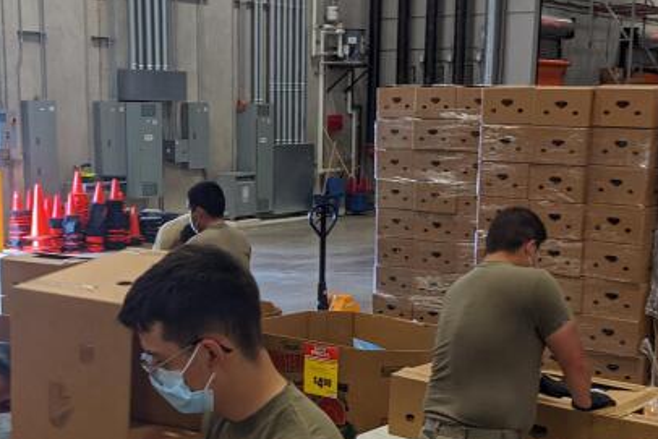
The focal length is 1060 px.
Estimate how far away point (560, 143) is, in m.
6.45
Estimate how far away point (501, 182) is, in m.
6.78
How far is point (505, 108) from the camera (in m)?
6.67
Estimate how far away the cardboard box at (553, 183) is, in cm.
652.0
